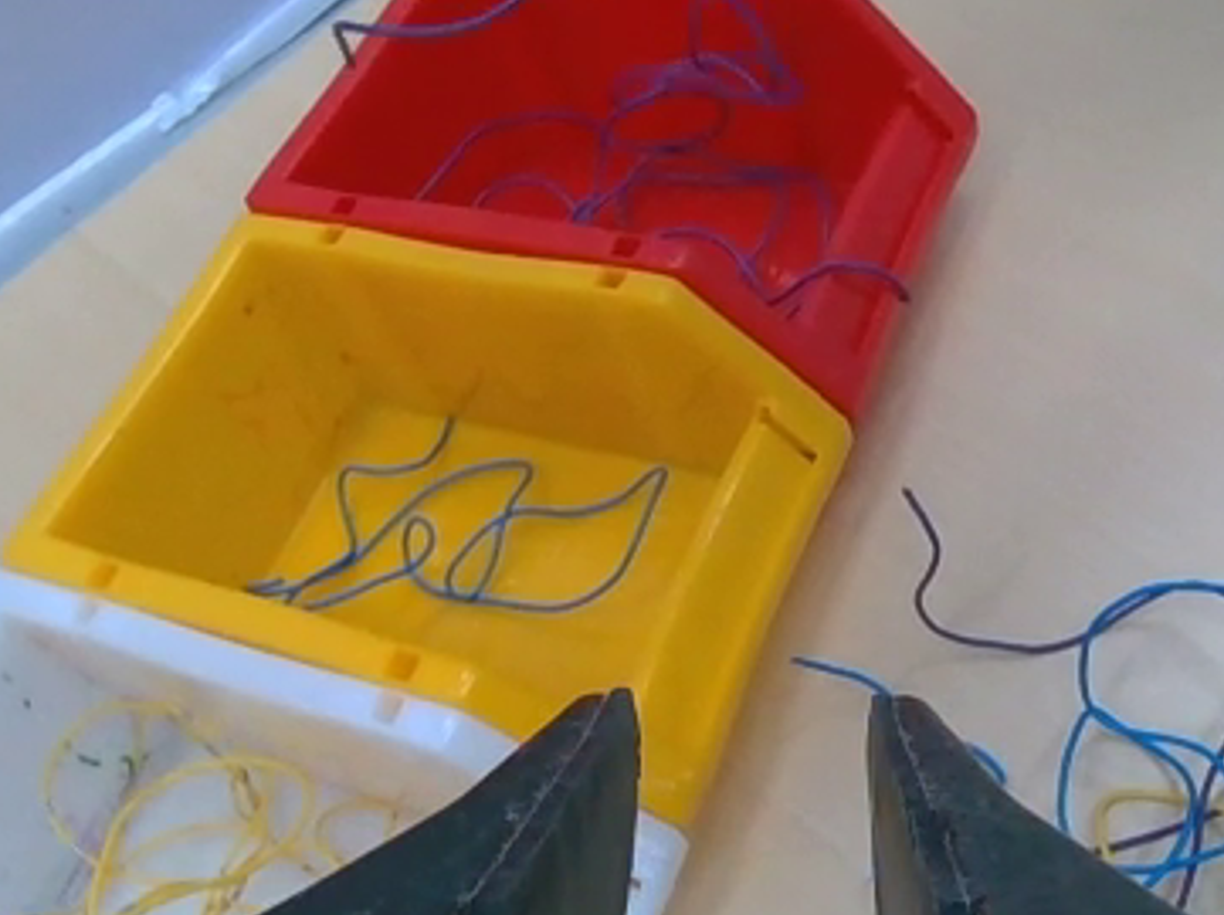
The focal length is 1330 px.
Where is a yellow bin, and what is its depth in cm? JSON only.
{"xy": [378, 367], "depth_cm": 40.8}
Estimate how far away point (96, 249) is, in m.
0.499
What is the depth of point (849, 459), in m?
0.394
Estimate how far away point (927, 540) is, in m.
0.375
